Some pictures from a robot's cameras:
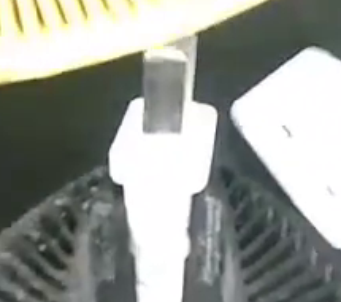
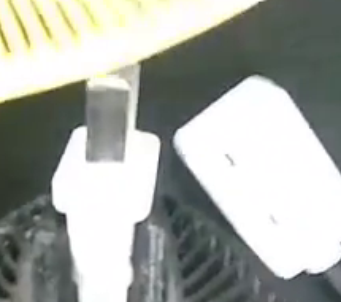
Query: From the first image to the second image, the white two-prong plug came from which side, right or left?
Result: Right.
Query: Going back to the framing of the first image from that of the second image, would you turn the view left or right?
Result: Left.
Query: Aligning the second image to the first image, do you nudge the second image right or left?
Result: Right.
